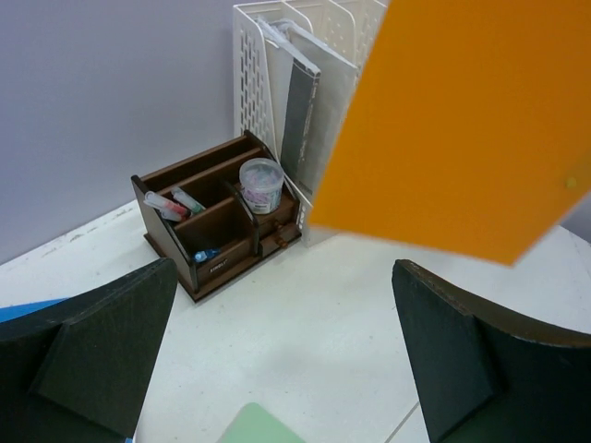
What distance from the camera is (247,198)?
48.8 cm

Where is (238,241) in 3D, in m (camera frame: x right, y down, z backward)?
(-0.088, 0.023, -0.536)

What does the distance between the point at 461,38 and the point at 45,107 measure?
0.457m

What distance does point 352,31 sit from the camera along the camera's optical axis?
554mm

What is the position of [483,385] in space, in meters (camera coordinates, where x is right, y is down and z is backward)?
(0.040, 0.035, -0.078)

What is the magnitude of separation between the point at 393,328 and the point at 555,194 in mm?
278

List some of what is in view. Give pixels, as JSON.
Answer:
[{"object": "clear lidded round tub", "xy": [260, 185]}]

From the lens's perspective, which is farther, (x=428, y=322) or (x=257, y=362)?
(x=257, y=362)

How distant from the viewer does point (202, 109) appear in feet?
1.972

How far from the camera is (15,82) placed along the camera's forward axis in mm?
396

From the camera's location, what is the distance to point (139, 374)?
4.57 inches

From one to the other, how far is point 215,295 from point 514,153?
0.399 meters

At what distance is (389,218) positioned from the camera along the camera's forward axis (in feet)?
1.096

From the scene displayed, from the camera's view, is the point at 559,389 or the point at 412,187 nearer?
the point at 559,389

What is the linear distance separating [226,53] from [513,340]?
605 millimetres

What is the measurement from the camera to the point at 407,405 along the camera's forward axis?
0.441 metres

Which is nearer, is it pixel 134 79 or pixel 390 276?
pixel 134 79

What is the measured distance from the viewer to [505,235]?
0.351m
